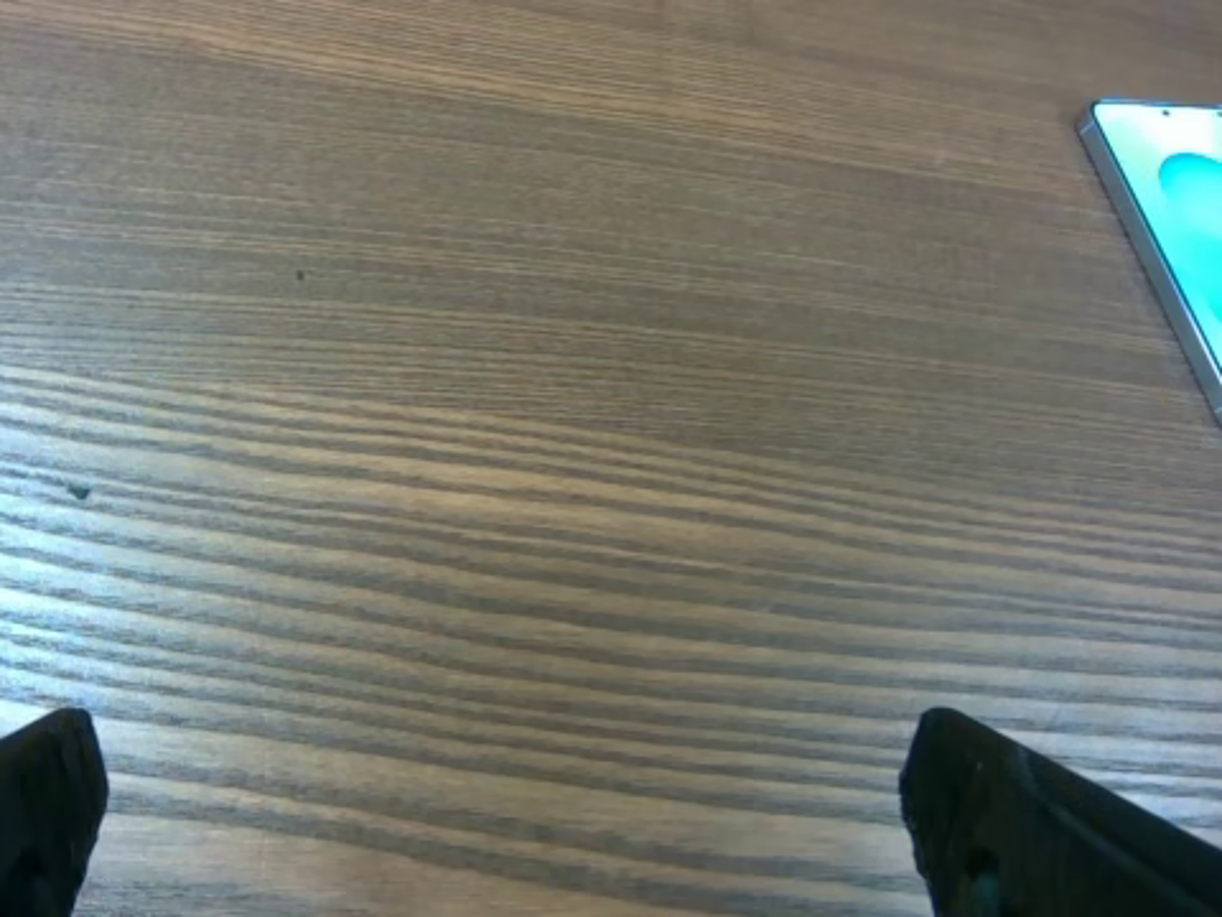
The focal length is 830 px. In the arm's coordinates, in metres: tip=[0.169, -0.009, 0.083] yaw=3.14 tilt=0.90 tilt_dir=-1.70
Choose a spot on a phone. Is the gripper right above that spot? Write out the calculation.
Phone: at (1218, 233)
Going straight down, the gripper lands at: (437, 796)
Gap right in the image ≈ 0.273 m
Gap up in the image ≈ 0.190 m
Image right, in the arm's axes = (cos(yaw), sin(yaw)) = (cos(3.14), sin(3.14)) = (-1.000, 0.002)
Image up, in the arm's axes = (-sin(yaw), cos(yaw)) = (-0.002, -1.000)
Move = gap right * image right + gap up * image up = 0.273 * (-1.000, 0.002) + 0.190 * (-0.002, -1.000) = (-0.273, -0.189) m
Target = tip + move = (0.169, -0.009) + (-0.273, -0.189) = (-0.104, -0.198) m
Length of the move = sqrt((-0.273)^2 + (-0.189)^2) = 0.332 m
Lined up (within 0.02 m)? 0.332 >= 0.02, so no
